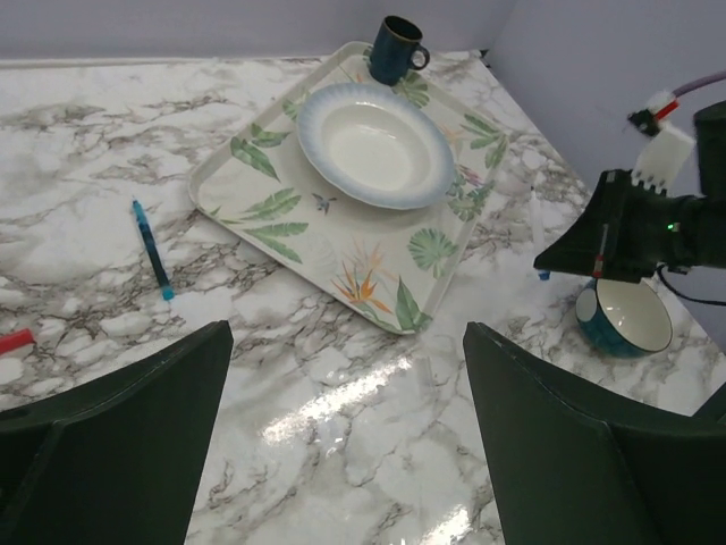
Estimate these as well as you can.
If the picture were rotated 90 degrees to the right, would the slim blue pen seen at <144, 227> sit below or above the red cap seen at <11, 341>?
Below.
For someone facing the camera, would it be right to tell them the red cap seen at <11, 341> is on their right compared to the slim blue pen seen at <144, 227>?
Yes.
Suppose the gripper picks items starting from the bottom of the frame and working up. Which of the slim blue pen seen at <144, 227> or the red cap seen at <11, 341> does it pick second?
The slim blue pen.
